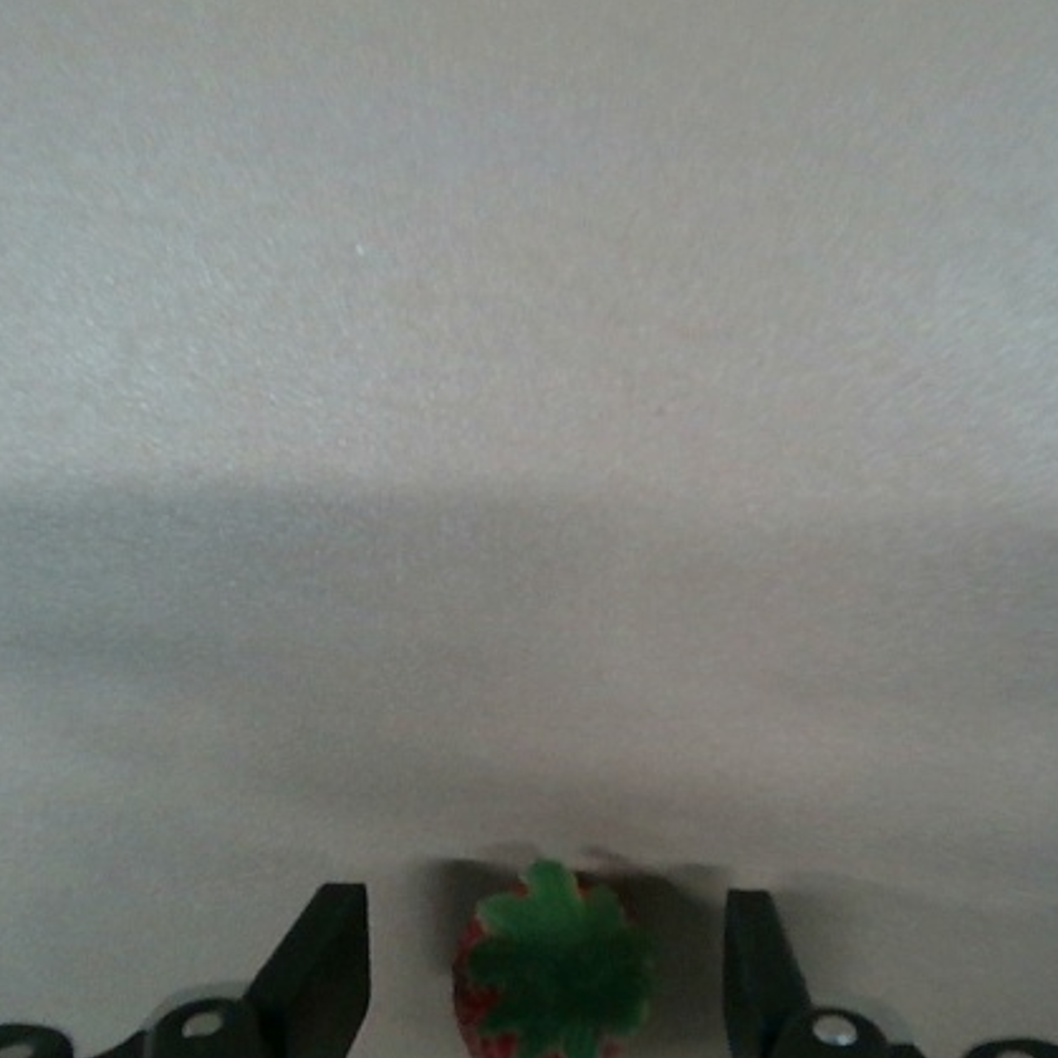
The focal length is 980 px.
<question>Give me the width of the strawberry, please.</question>
<answer>3.1 cm</answer>
